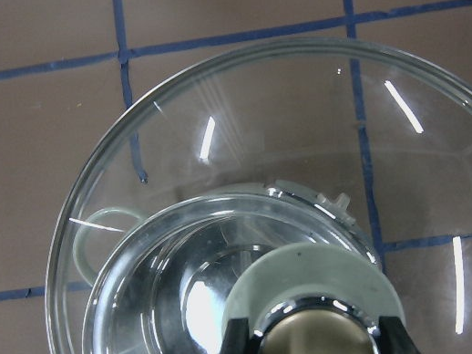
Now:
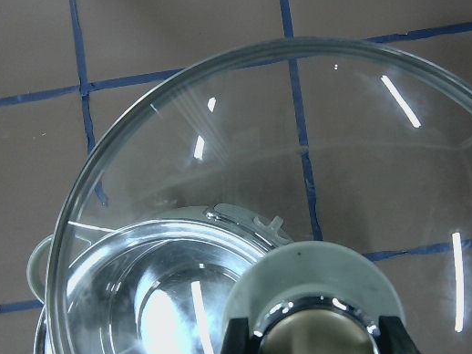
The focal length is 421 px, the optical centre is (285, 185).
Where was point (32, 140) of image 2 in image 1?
[66, 111]
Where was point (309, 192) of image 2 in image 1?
[366, 171]
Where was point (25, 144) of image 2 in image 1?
[59, 115]
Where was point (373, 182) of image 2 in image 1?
[436, 160]
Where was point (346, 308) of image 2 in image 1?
moved
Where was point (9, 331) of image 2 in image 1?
[41, 316]
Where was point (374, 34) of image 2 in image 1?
out of view
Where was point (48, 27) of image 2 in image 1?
out of view
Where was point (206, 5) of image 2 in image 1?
out of view
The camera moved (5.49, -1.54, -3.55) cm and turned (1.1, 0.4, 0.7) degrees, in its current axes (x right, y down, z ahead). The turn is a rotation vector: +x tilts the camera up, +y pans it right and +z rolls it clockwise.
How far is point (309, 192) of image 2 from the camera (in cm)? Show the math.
In image 1: (366, 171)
Lens distortion: small
Without the rotation = (366, 171) rotated by (-1.1, -0.4, -0.7) degrees = (363, 178)
Disparity in x = 363 - 309 = 54 px
Pixels from centre = 363 - 285 = 78 px
Depth = (focal length * move right - pixels from centre * move ahead) / disparity = (421 * 5.49 - 78 * (-3.55)) / 54 = (2311.29 - (-276.9)) / 54 = 2588.19 / 54 = 47.9 cm
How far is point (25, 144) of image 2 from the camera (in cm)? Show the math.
In image 1: (59, 115)
Lens distortion: small
Without the rotation = (59, 115) rotated by (-1.1, -0.4, -0.7) degrees = (55, 126)
Disparity in x = 55 - 25 = 30 px
Pixels from centre = 55 - 285 = -230 px
Depth = (focal length * move right - pixels from centre * move ahead) / disparity = (421 * 5.49 - (-230) * (-3.55)) / 30 = (2311.29 - 816.5) / 30 = 1494.79 / 30 = 49.8 cm
